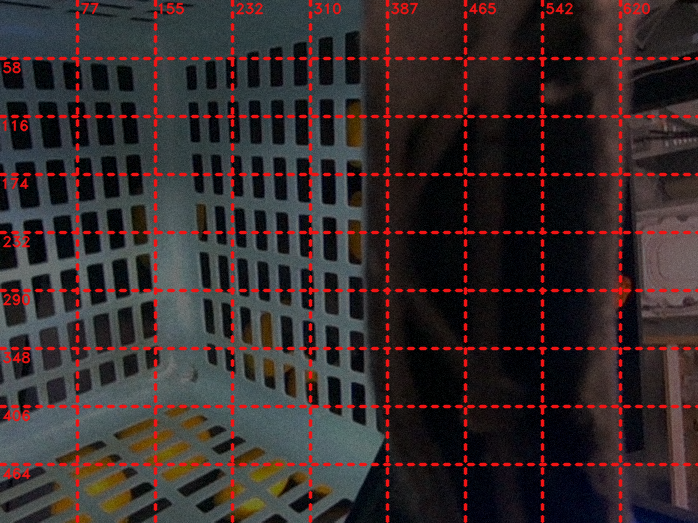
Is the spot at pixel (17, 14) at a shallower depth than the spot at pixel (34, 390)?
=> yes
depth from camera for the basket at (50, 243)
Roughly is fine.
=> 0.31 meters
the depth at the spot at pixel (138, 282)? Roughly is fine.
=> 0.35 meters
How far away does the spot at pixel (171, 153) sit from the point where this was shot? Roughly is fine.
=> 0.34 meters
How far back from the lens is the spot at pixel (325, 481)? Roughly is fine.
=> 0.29 meters
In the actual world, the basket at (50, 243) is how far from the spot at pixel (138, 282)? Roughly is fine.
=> 0.05 meters
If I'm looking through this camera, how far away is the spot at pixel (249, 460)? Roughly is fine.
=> 0.31 meters
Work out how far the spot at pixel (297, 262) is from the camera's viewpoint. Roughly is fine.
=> 0.30 meters
